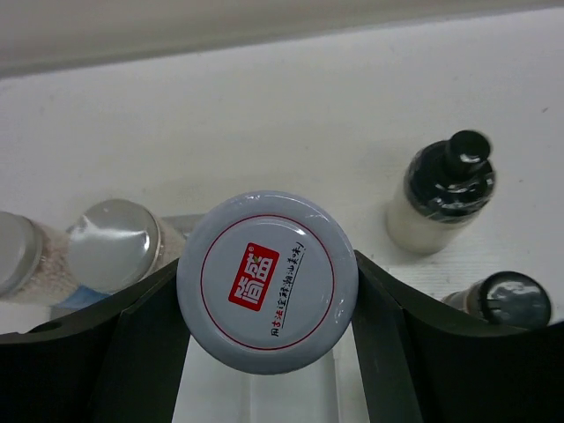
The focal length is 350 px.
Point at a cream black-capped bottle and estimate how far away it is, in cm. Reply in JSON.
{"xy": [439, 202], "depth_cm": 23.2}
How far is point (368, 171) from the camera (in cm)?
36.6
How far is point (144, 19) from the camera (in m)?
0.453
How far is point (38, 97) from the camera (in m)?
0.475
